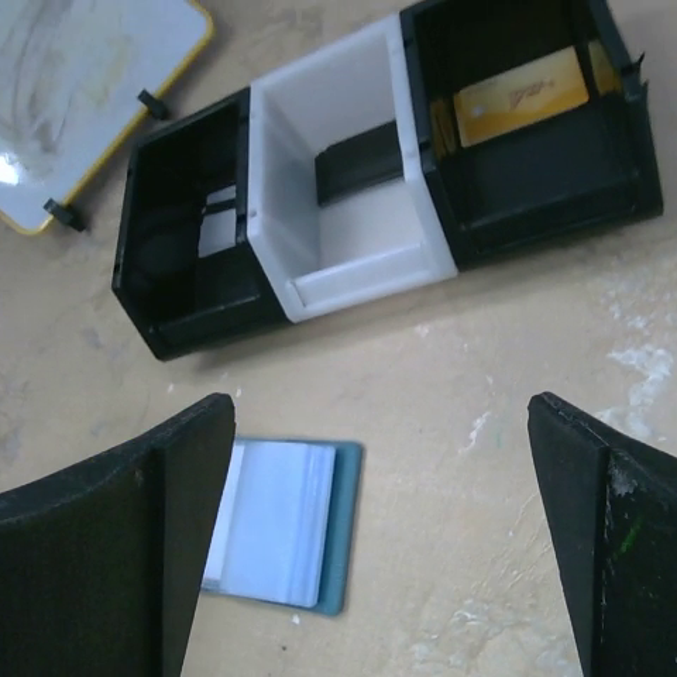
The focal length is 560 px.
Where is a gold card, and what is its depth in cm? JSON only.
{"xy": [523, 92], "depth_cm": 39.7}
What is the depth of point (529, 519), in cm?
30.2
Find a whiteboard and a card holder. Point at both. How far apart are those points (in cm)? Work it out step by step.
Whiteboard: pixel (52, 85), depth ≈ 56.2 cm
Card holder: pixel (284, 523), depth ≈ 35.0 cm
Difference in the image plane ≈ 47.1 cm
Depth difference = 56.2 − 35.0 = 21.2 cm
Distance = √(difference in the image plane² + depth difference²) = √(47.1² + 21.2²) = 51.7 cm
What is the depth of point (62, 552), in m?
0.071
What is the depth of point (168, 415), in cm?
44.1
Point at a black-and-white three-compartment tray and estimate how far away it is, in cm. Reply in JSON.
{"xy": [349, 270], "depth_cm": 35.7}
